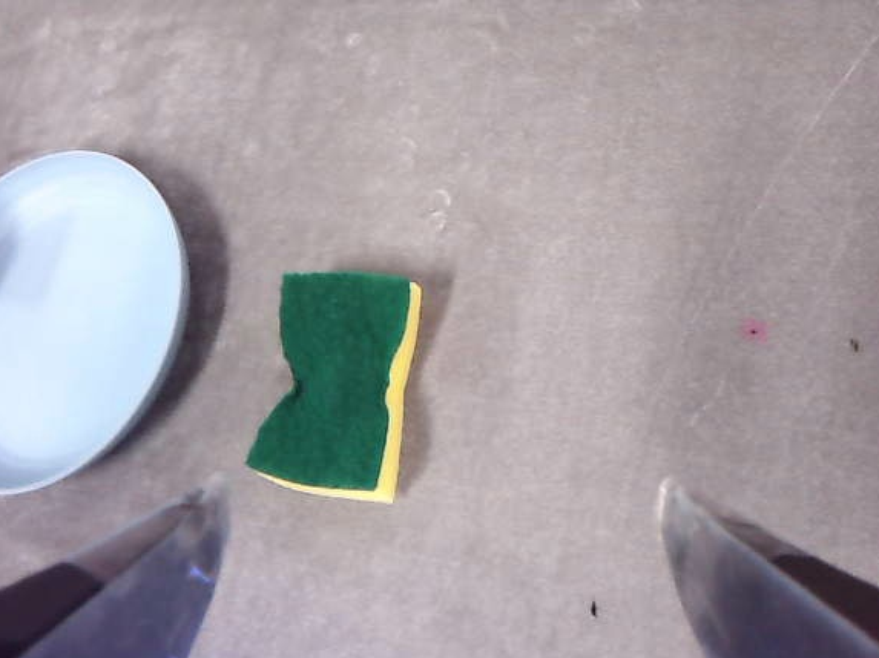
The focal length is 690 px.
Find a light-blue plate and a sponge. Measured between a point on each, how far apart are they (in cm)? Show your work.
Light-blue plate: pixel (62, 341), depth ≈ 40.3 cm
Sponge: pixel (329, 440), depth ≈ 30.8 cm
Difference in the image plane ≈ 17.7 cm
Depth difference = 40.3 - 30.8 = 9.5 cm
Distance = sqrt(difference in the image plane^2 + depth difference^2) = sqrt(17.7^2 + 9.5^2) = 20.1 cm
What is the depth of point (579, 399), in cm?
31.0
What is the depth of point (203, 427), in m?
0.368
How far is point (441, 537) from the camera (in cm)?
31.5
